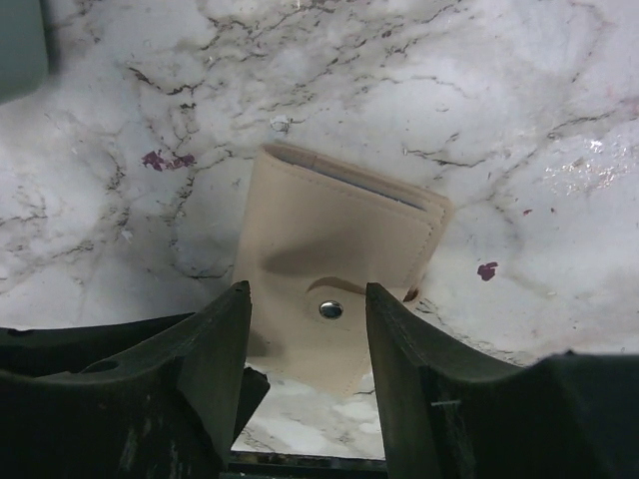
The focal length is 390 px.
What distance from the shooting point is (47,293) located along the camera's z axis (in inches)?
9.01

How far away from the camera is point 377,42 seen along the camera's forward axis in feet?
0.43

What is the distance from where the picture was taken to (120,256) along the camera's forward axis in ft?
0.67

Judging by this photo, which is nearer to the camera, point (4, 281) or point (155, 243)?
point (155, 243)

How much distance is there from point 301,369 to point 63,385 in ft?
0.50

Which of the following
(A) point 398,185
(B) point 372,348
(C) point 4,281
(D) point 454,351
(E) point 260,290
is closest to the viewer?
(D) point 454,351

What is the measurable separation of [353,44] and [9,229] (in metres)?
0.20

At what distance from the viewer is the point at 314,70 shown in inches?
5.50

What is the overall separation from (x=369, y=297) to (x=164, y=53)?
0.391 feet

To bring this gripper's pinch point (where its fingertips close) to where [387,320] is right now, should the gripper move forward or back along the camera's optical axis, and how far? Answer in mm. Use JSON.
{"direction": "back", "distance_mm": 45}

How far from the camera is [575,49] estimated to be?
0.400 feet

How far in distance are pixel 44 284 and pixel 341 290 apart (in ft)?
0.59

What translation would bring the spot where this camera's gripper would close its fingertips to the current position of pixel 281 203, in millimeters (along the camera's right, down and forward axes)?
(-10, -35, 2)

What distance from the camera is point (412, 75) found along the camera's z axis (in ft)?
0.44

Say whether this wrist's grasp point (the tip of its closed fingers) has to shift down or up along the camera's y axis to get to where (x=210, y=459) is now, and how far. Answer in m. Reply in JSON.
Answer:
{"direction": "down", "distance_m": 0.034}

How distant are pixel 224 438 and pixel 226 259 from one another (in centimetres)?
9.7

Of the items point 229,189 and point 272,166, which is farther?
point 229,189

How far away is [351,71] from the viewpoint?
0.451ft

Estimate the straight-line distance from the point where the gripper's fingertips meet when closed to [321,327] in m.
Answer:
0.03

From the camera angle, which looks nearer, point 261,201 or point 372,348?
point 372,348

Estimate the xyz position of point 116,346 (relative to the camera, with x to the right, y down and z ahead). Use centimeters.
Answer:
(-9.2, 4.7, 17.3)

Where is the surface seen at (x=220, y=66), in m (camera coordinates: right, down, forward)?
(-0.038, -0.066, 0.145)

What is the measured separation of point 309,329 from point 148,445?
0.378ft

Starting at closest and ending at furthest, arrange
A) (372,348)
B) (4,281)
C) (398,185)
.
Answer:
(372,348) → (398,185) → (4,281)

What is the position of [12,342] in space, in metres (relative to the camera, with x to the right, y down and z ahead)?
(-0.122, 0.039, 0.152)

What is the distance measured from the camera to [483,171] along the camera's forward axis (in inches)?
5.75

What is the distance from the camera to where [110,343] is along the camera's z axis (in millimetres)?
172
